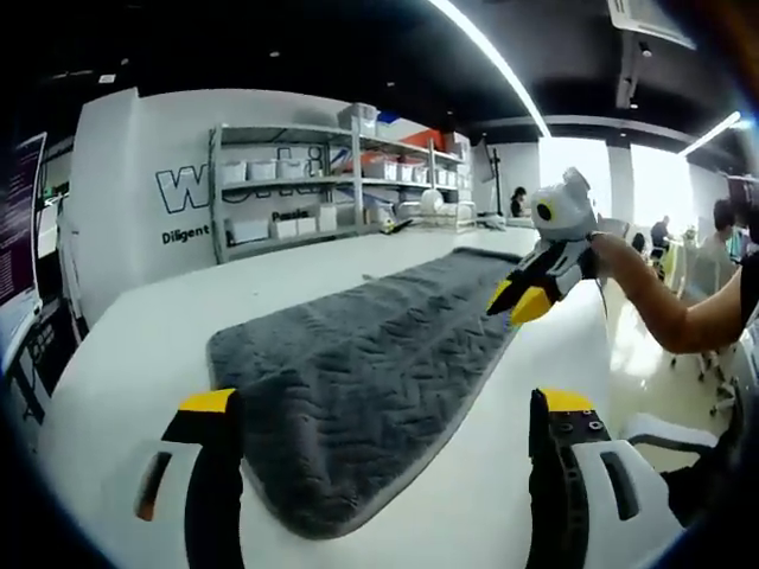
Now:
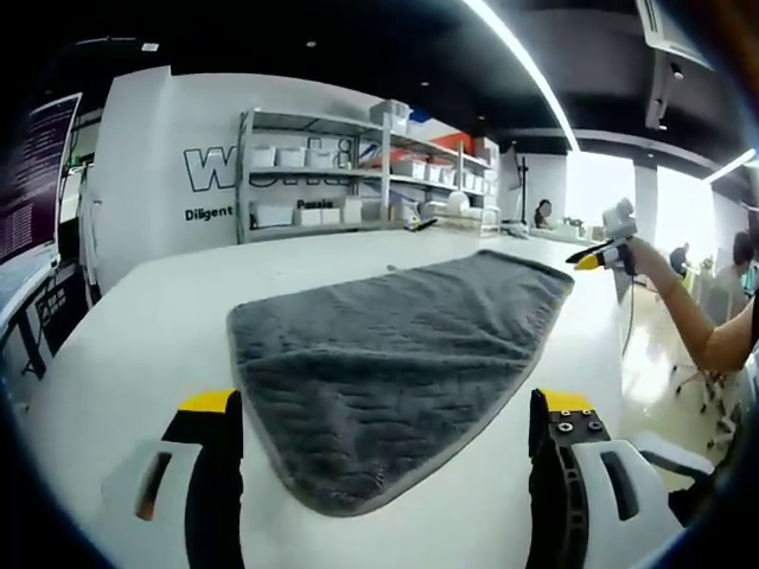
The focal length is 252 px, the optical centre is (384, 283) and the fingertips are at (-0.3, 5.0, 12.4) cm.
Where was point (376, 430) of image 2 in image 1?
[345, 453]
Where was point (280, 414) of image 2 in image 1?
[258, 444]
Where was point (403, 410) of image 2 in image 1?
[370, 429]
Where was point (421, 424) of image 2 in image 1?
[387, 443]
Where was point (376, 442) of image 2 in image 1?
[345, 465]
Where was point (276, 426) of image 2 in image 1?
[255, 456]
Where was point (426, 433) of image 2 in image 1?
[392, 450]
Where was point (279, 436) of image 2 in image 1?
[258, 466]
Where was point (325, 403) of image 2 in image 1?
[298, 429]
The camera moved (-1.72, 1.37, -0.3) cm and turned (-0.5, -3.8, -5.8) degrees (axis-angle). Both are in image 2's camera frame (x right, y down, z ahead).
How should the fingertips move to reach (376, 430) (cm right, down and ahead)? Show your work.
In image 1: (345, 453)
Lens distortion: too large to triangulate
Estimated depth ≈ 14.3 cm
Right of the camera ≈ -0.5 cm
Down from the camera ≈ 9.6 cm
Offset = (right, down, depth) − fingertips = (-0.5, 9.6, 14.3) − (-0.3, 5.0, 12.4) = (-0.2, 4.6, 1.9) cm
Is that point where the fingertips would close? no
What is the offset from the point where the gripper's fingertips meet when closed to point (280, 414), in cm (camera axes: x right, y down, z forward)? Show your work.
In image 1: (258, 444)
Lens distortion: too large to triangulate
Estimated depth ≈ 14.9 cm
Right of the camera ≈ -7.3 cm
Down from the camera ≈ 9.2 cm
Offset = (right, down, depth) − fingertips = (-7.3, 9.2, 14.9) − (-0.3, 5.0, 12.4) = (-7.0, 4.2, 2.5) cm
Is that point where the fingertips would close? no
